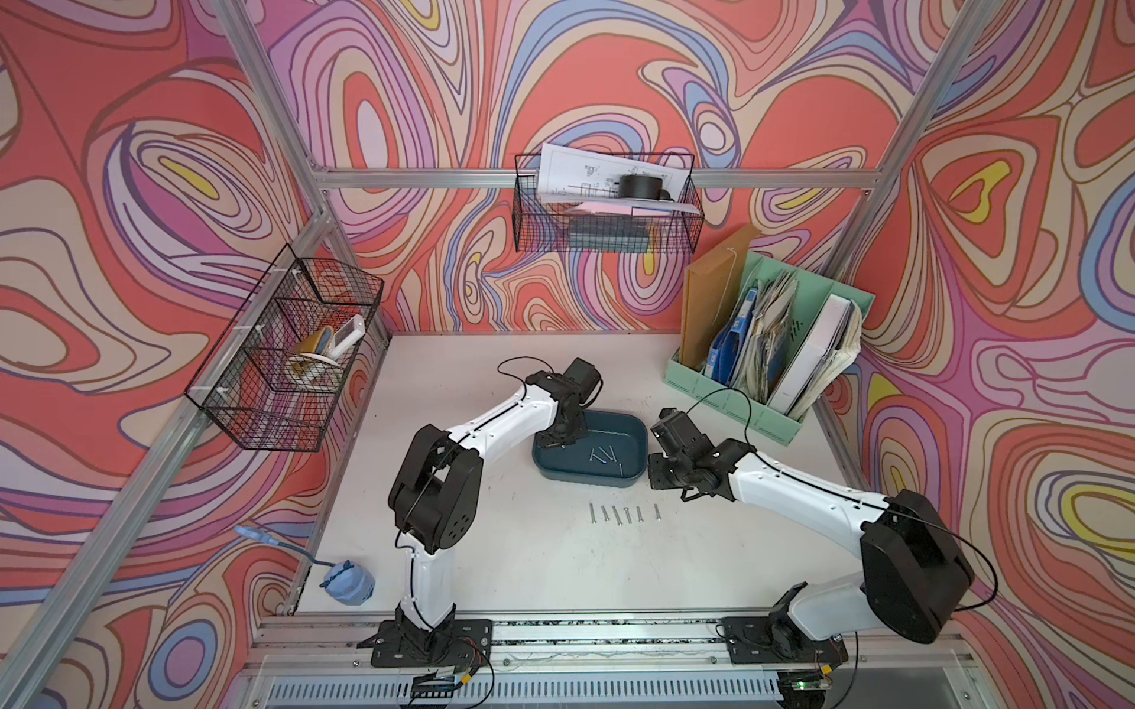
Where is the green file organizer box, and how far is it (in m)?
(768, 343), 0.912 m
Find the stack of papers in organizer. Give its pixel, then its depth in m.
(774, 293), 0.951 m
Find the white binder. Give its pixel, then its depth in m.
(829, 326), 0.873 m
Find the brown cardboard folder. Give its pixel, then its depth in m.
(709, 283), 0.890 m
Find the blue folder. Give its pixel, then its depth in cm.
(724, 355), 99.6 cm
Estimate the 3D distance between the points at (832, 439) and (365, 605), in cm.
107.0
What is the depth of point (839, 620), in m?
0.56
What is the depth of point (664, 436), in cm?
70.3
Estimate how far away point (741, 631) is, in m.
0.76
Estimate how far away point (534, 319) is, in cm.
123.0
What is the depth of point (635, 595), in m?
0.81
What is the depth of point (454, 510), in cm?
49.5
